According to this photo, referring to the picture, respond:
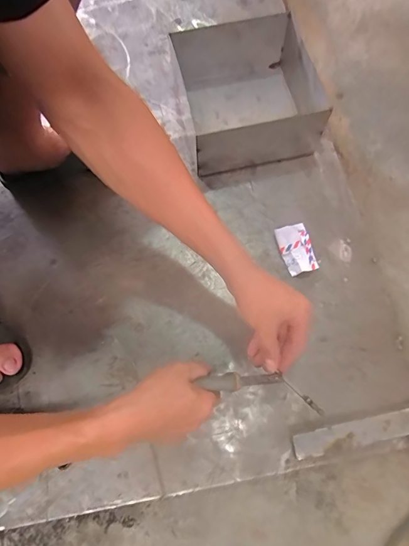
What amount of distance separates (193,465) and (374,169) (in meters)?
0.554

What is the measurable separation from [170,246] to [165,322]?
12.1 centimetres

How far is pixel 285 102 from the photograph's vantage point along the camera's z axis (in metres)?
0.636

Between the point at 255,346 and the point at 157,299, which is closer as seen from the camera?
the point at 255,346

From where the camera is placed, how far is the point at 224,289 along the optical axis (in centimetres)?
54.3

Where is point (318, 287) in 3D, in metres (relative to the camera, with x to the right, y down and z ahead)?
(0.169, 0.021, 0.545)

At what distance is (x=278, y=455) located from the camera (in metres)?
0.474

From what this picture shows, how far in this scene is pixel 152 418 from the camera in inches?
13.69

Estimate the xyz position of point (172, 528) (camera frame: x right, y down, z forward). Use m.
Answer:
(-0.043, 0.336, 0.482)

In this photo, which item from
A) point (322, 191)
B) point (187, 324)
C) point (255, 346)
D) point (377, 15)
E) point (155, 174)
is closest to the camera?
point (155, 174)

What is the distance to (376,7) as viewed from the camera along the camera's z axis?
0.743 meters

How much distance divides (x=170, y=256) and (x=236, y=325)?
144mm

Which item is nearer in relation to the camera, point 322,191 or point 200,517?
point 200,517

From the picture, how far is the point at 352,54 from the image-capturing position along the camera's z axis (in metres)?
0.716

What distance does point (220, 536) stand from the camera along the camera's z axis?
1.559 ft

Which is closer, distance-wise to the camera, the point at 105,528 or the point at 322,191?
the point at 105,528

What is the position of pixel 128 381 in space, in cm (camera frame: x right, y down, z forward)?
(-10.4, 15.0, 50.5)

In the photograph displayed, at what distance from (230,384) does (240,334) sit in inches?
4.48

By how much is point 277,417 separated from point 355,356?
136 mm

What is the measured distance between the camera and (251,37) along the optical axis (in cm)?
59.3

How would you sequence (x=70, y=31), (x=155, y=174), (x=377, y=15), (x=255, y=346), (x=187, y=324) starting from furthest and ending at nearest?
(x=377, y=15) → (x=187, y=324) → (x=255, y=346) → (x=155, y=174) → (x=70, y=31)

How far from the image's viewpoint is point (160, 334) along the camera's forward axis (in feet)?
1.710

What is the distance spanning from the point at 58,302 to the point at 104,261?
0.297ft
